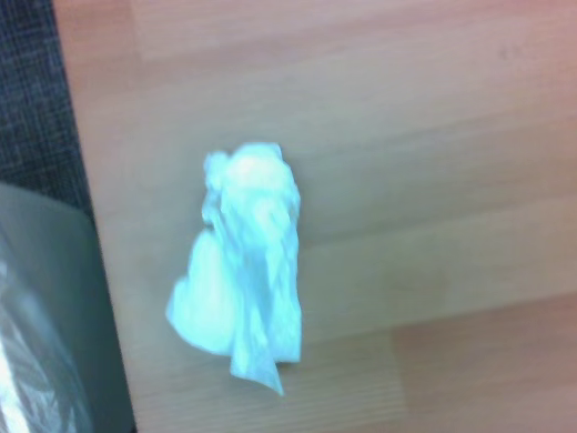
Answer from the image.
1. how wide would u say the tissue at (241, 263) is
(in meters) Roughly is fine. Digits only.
0.05
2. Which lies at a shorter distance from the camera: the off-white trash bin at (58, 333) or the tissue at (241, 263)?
tissue
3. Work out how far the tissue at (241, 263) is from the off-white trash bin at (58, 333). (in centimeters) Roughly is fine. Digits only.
23
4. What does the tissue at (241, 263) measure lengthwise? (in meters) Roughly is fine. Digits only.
0.10
